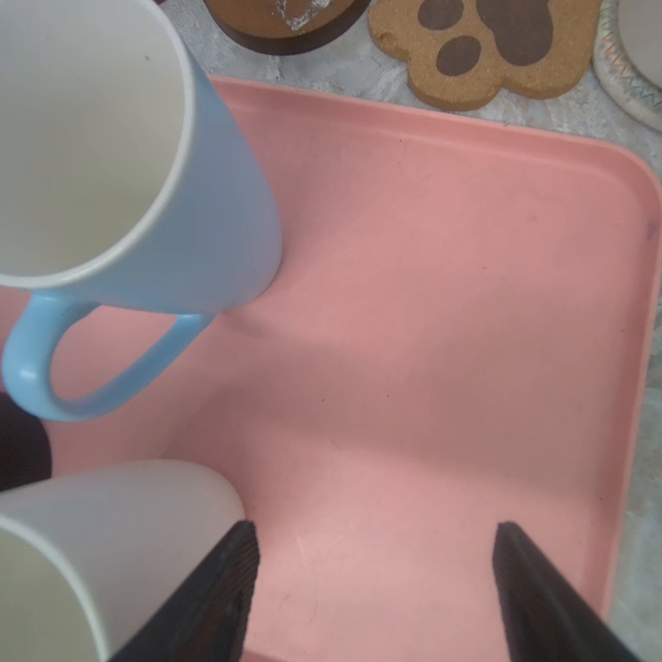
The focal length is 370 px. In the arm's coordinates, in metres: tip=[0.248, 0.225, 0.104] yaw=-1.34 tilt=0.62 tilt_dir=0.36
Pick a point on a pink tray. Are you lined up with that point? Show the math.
Pink tray: pixel (409, 403)
Spot straight below the gripper: (397, 469)
Gap right in the picture ≈ 0.006 m
Gap up in the picture ≈ 0.030 m
Picture right, in the arm's axes = (cos(yaw), sin(yaw)) = (cos(-1.34), sin(-1.34)) = (0.229, -0.973)
Picture up, in the arm's axes = (-sin(yaw), cos(yaw)) = (0.973, 0.229)
Move = gap right × picture right + gap up × picture up = 0.006 × (0.229, -0.973) + 0.030 × (0.973, 0.229) = (0.031, 0.001) m
Goal = tip + move = (0.248, 0.225) + (0.031, 0.001) = (0.279, 0.226) m
Length of the move = √(0.031² + 0.001²) = 0.031 m
Lined up (within 0.02 m)? 0.031 ≥ 0.02, so no
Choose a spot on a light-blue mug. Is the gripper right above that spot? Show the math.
Light-blue mug: pixel (89, 182)
Spot straight below the gripper: (397, 469)
Gap right in the picture ≈ -0.120 m
Gap up in the picture ≈ 0.111 m
Picture right, in the arm's axes = (cos(yaw), sin(yaw)) = (cos(-1.34), sin(-1.34)) = (0.229, -0.973)
Picture up, in the arm's axes = (-sin(yaw), cos(yaw)) = (0.973, 0.229)
Move = gap right × picture right + gap up × picture up = -0.120 × (0.229, -0.973) + 0.111 × (0.973, 0.229) = (0.081, 0.142) m
Goal = tip + move = (0.248, 0.225) + (0.081, 0.142) = (0.329, 0.367) m
Length of the move = √(0.081² + 0.142²) = 0.163 m
Lined up (within 0.02 m)? 0.163 ≥ 0.02, so no
